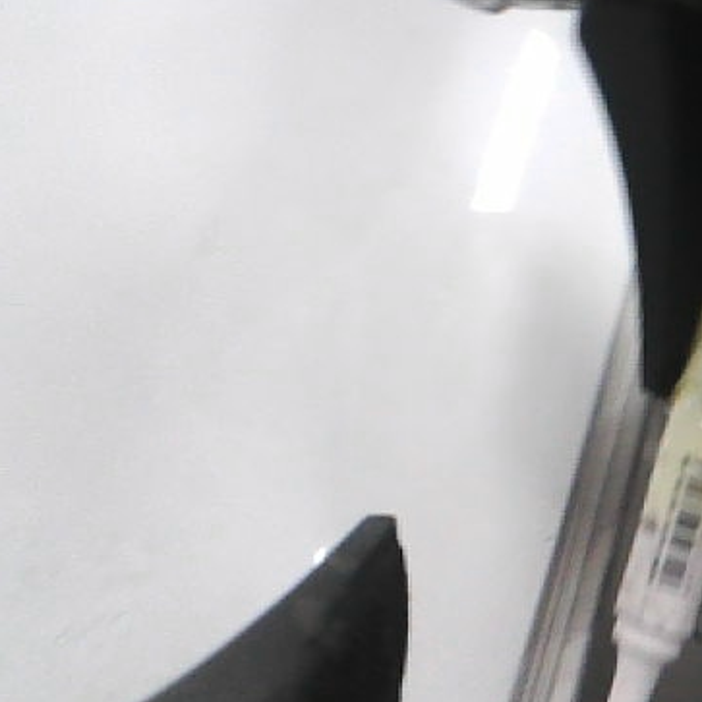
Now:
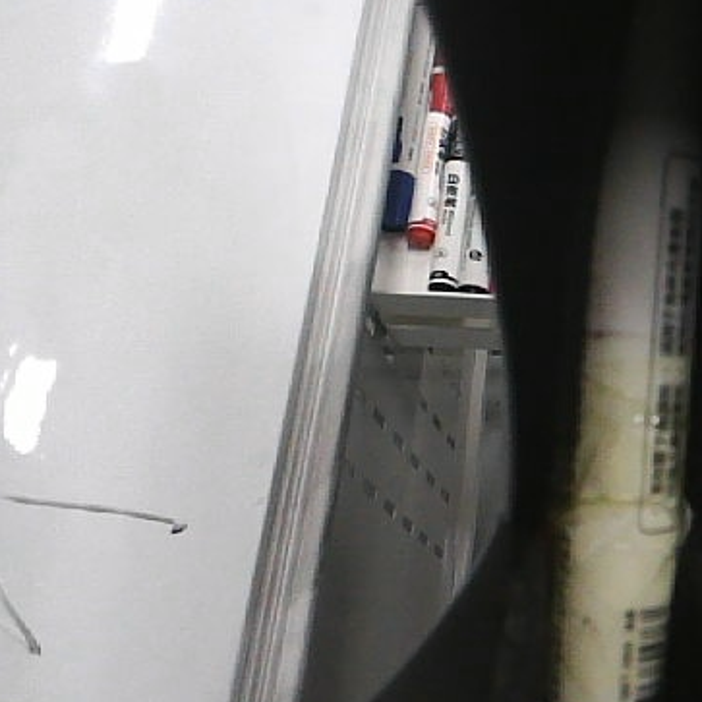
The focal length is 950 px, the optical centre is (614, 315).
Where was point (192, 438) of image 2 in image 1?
[494, 467]
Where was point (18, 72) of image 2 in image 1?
[396, 142]
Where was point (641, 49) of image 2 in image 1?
moved
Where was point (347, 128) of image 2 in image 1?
hidden
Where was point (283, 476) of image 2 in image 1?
[569, 518]
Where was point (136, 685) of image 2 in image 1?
[417, 690]
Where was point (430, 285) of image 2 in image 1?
out of view
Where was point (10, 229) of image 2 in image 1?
[373, 266]
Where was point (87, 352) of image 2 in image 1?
[418, 377]
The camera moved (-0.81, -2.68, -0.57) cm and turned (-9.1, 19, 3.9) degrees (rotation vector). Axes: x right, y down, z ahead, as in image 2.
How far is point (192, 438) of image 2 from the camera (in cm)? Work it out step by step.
Same point in image 1: (494, 467)
Lens distortion: small
Corrected for the turn = (494, 467) rotated by (9.1, -19, -3.9) degrees = (157, 341)
Disparity in y = 341 - 438 = -97 px
Pixels from centre = 341 - 315 = 26 px
Depth = (focal length × move down - pixels from centre × move ahead) / disparity = (950 × (-2.68) - 26 × (-0.57)) / (-97) = (-2546 - (-14.82)) / (-97) = -2531.18 / (-97) = 26.1 cm
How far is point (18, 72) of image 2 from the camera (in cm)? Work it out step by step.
Same point in image 1: (396, 142)
Lens distortion: too large to triangulate
Depth by eye ≈ 26.2 cm
